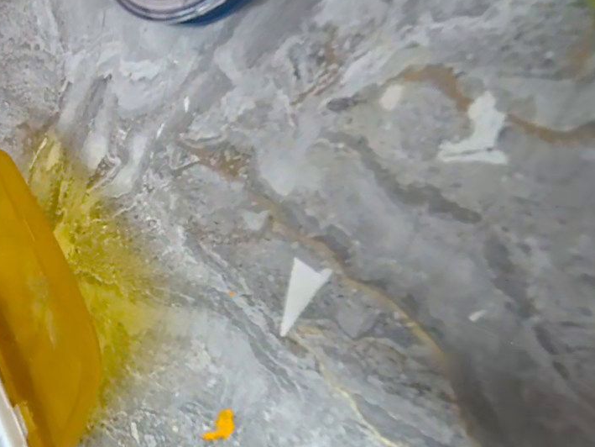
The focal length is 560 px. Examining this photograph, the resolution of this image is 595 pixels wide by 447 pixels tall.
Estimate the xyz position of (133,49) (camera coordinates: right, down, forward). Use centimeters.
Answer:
(-5.3, -5.3, 17.9)

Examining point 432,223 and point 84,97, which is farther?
point 84,97

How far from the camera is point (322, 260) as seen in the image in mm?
144

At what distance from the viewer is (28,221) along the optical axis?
0.562ft

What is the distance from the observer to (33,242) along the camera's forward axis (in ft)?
0.562

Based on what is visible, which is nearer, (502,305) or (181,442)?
(502,305)

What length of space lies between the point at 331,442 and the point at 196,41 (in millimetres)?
107

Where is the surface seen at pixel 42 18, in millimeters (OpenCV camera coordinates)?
(-98, -75, 205)

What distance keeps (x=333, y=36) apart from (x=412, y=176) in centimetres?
3.7

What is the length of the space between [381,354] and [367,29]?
0.223 feet

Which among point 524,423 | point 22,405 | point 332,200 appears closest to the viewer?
point 524,423

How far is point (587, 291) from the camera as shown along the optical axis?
119 millimetres

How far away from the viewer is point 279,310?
149 millimetres

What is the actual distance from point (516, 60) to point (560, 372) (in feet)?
0.179

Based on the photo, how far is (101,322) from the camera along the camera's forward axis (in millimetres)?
183

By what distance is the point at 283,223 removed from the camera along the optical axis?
0.490ft

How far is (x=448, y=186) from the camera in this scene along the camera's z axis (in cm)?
13.1

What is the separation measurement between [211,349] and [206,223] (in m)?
0.034

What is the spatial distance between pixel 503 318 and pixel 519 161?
0.092 feet

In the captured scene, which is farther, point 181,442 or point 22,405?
point 22,405

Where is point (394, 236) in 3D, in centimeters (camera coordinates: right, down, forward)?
(1.9, 0.3, 13.6)

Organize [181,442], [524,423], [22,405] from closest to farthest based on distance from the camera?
[524,423]
[181,442]
[22,405]

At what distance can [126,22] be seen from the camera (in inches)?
7.12
